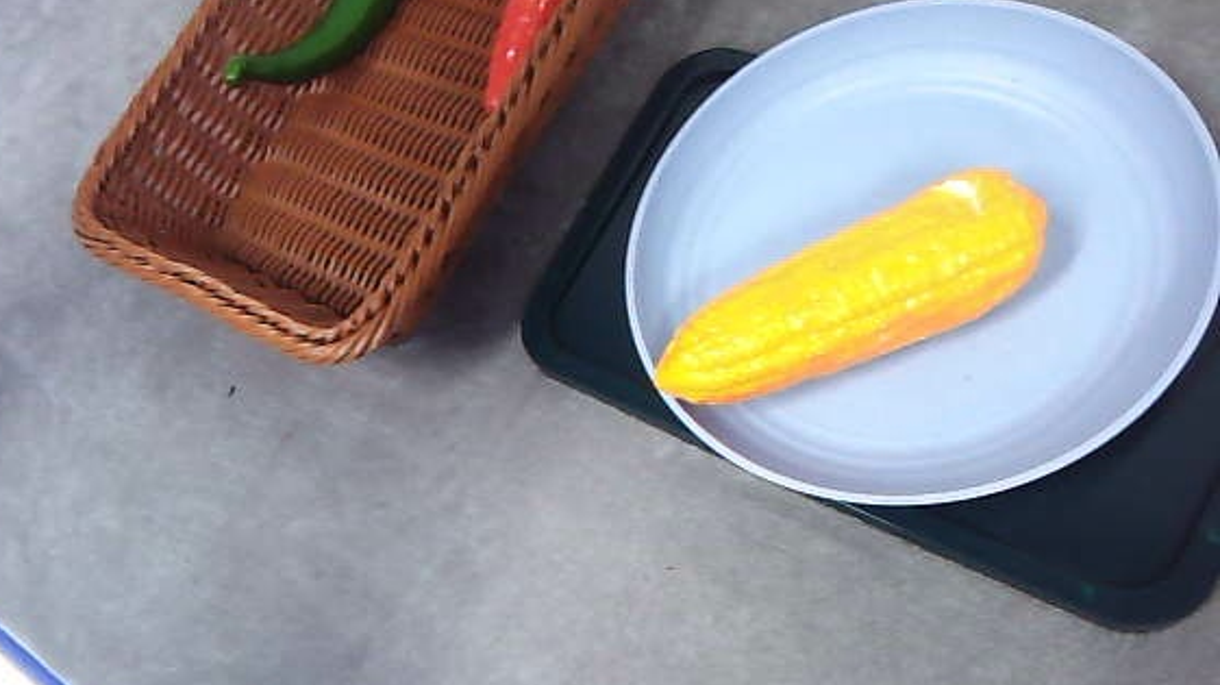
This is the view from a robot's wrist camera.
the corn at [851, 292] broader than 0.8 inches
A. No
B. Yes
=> B
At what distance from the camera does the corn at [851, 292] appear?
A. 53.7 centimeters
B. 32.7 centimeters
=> B
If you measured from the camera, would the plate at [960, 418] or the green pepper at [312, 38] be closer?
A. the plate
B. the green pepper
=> A
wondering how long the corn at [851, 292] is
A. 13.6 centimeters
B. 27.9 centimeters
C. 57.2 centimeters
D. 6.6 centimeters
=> A
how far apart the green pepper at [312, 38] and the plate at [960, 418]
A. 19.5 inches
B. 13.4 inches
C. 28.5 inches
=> B
